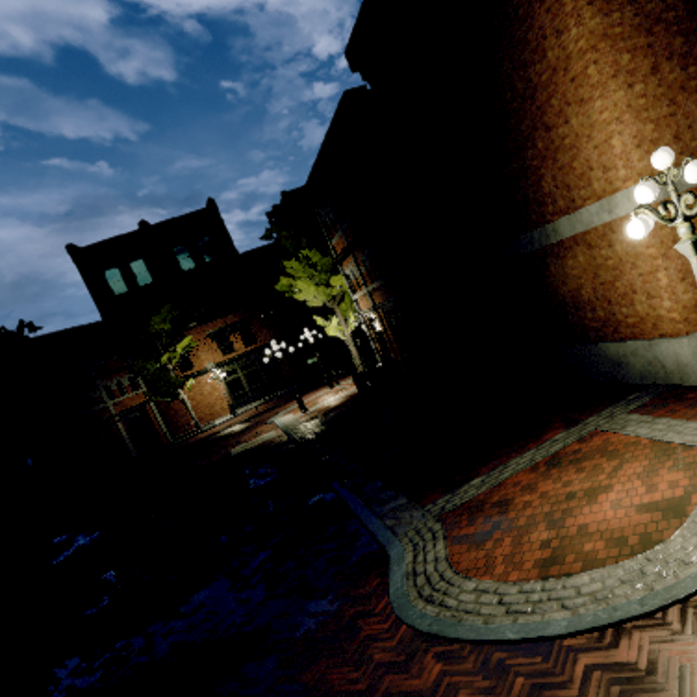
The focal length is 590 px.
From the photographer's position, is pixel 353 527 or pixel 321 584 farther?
pixel 353 527

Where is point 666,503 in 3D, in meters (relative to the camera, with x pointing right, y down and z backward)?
(3.65, 1.78, -6.26)

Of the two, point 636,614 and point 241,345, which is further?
point 241,345

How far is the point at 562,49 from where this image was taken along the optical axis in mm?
9617

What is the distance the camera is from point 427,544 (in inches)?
317

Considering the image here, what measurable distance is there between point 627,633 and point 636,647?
0.72ft

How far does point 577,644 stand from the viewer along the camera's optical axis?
16.0 feet

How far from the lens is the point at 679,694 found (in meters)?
3.86

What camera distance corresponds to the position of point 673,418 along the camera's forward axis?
27.6 feet

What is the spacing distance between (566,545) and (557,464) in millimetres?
2371

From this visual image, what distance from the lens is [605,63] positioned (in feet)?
29.9

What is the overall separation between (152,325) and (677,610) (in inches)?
1655

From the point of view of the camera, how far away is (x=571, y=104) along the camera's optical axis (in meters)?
9.90

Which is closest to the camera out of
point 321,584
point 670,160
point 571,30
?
point 670,160

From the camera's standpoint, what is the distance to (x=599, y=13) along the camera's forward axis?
9.11m

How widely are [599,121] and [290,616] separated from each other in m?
8.95

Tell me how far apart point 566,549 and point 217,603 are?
5.98 metres

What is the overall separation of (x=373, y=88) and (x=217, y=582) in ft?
45.6

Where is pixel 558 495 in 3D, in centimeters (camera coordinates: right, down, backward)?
(285, 200, -759)

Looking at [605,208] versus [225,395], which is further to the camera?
[225,395]

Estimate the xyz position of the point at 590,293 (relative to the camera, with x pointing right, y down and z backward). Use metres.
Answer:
(4.88, -1.10, -11.40)

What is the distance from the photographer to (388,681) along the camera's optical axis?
568 cm

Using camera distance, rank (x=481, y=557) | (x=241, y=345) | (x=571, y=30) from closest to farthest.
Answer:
(x=481, y=557) → (x=571, y=30) → (x=241, y=345)
